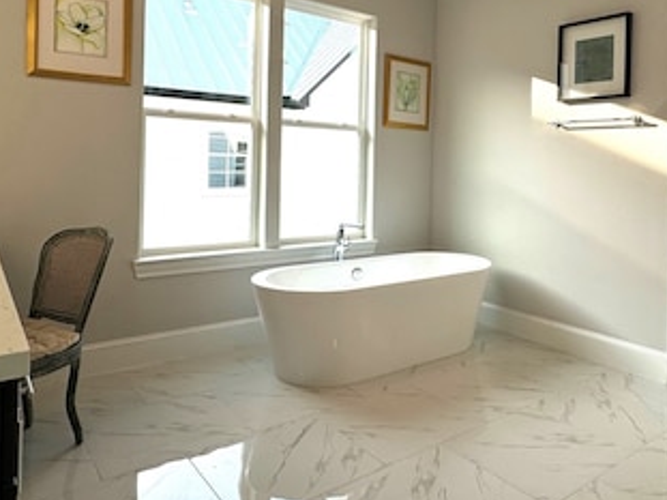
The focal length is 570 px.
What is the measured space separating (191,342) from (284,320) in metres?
0.77

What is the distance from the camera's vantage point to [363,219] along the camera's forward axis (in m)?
4.11

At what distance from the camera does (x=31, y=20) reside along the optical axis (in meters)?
2.90

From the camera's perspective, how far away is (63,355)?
2447 millimetres

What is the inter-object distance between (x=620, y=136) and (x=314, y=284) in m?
2.04

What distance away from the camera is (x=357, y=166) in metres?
4.08

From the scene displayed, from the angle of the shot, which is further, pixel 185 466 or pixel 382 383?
pixel 382 383

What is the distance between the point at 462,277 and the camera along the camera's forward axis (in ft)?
10.9

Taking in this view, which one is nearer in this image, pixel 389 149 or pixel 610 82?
pixel 610 82

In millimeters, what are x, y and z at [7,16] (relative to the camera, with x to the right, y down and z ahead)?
(-1497, -1124, 2865)

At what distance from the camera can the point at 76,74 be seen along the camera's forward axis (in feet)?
10.0

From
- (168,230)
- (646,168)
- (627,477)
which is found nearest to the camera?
(627,477)

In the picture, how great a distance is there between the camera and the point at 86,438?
8.71ft

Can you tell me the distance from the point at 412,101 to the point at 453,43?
1.74 ft

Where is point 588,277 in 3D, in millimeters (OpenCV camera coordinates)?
(1540, 169, 3233)

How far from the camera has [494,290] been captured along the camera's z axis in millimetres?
3918

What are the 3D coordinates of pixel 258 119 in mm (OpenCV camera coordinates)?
(-442, -836, 3607)

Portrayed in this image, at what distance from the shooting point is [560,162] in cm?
330

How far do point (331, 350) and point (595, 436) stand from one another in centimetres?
130

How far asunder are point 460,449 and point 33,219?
2.27 meters

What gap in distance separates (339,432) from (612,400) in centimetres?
135

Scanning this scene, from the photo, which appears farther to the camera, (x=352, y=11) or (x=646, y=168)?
(x=352, y=11)

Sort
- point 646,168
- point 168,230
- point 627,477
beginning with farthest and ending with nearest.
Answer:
point 168,230 → point 646,168 → point 627,477
